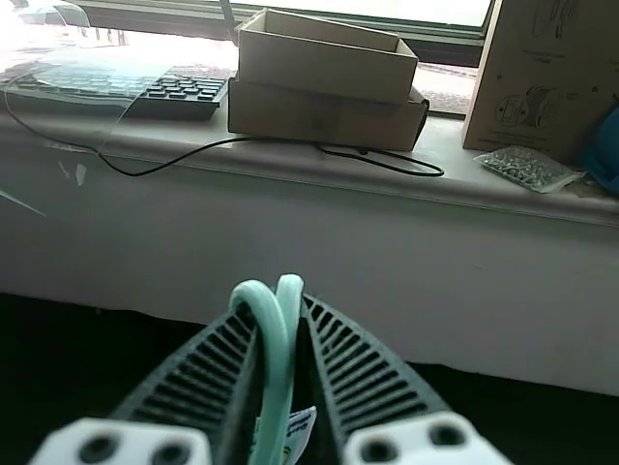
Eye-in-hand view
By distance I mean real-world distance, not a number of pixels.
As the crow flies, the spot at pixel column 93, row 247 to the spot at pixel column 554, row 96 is 0.54 m.
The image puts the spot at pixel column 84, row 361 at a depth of 0.57 m.
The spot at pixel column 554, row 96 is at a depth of 0.42 m.
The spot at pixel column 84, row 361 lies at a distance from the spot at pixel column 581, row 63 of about 0.66 m.
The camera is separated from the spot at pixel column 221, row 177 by 0.44 m.
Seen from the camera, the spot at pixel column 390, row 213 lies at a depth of 0.44 m.
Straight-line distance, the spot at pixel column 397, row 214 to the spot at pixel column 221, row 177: 0.18 m.
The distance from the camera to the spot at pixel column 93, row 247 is 0.54 m.
